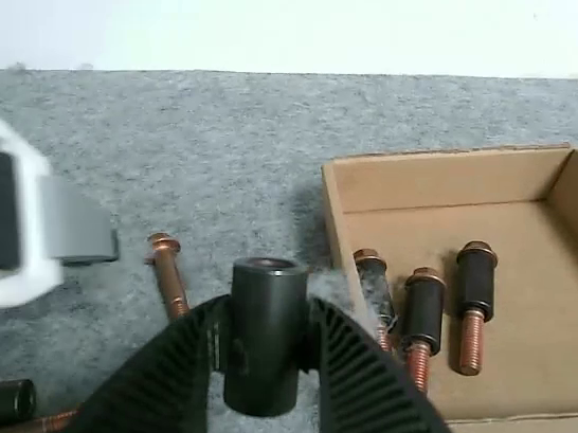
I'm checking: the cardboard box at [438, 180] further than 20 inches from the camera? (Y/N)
N
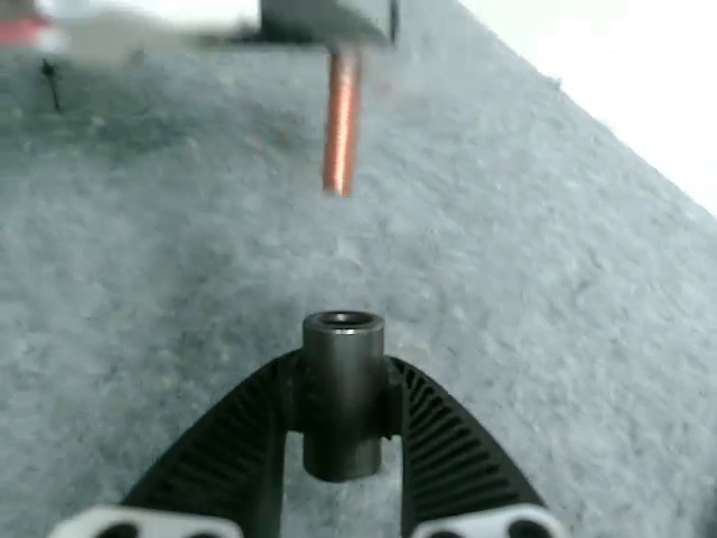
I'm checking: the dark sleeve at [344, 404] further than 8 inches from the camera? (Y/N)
N
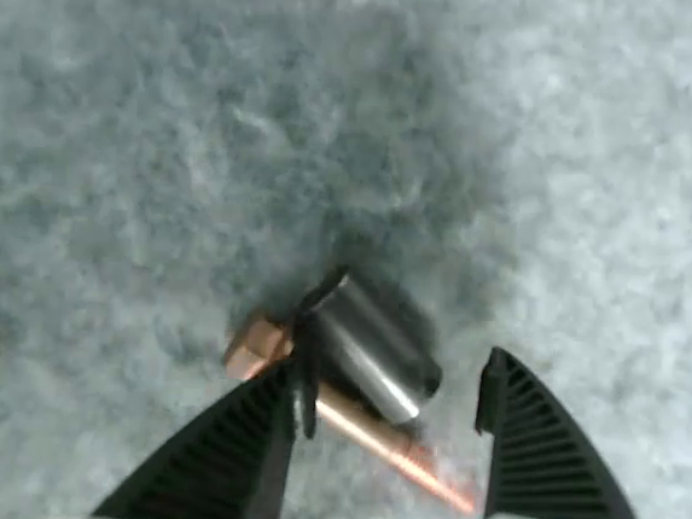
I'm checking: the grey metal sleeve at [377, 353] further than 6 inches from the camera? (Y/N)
N
